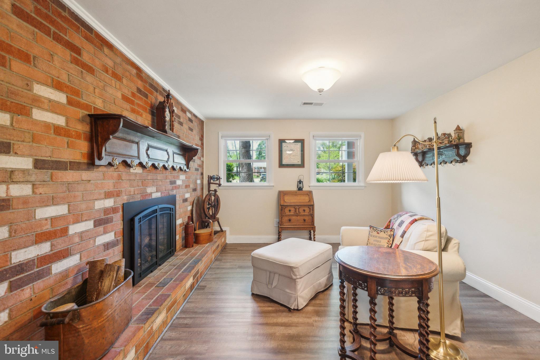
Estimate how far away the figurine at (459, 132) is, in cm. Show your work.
Endpoints: (458, 124), (459, 142)
Real span ≈ 21.0 cm
Apparent span = √((459 − 458)² + (142 − 124)²) = 18 px
Focal length ≈ 220 px
Depth = focal length × real span ÷ apparent span = 220 × 21.0 ÷ 18 = 256.7 cm
